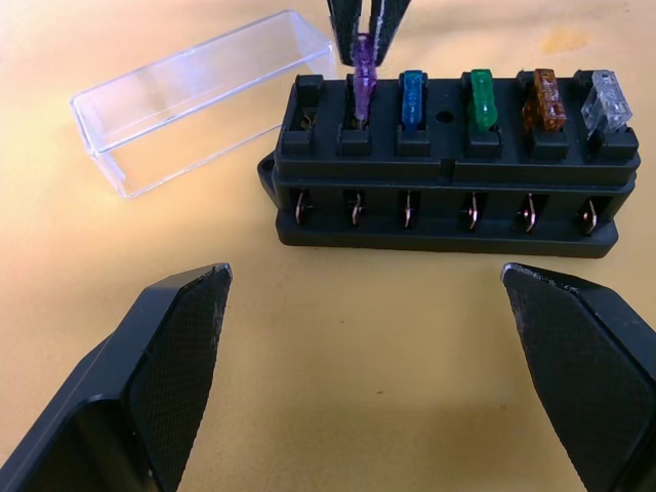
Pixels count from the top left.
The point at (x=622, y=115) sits 9.3 cm from the camera.
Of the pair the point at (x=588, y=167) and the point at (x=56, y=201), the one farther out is the point at (x=56, y=201).
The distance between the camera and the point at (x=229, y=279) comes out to 9.7 cm.
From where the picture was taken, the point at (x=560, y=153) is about 9.6 cm away.
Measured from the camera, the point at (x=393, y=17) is 9.5 cm away.
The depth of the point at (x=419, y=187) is 10.5 cm.
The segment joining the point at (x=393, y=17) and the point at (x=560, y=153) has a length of 5.2 cm.
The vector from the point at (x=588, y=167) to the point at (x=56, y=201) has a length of 17.1 cm.
